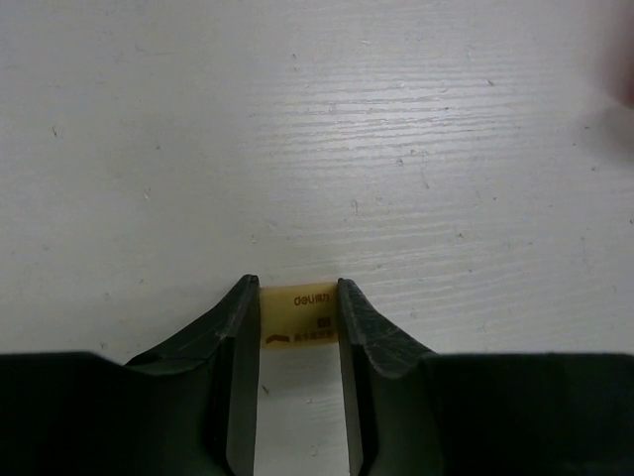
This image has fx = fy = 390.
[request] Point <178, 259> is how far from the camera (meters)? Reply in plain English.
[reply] It's 0.153 m away.
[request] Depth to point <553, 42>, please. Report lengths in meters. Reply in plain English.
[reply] Around 0.160 m.
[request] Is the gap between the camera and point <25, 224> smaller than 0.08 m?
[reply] no
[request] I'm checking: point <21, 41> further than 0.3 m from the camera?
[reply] no
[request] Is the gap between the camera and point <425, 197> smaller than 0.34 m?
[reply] yes
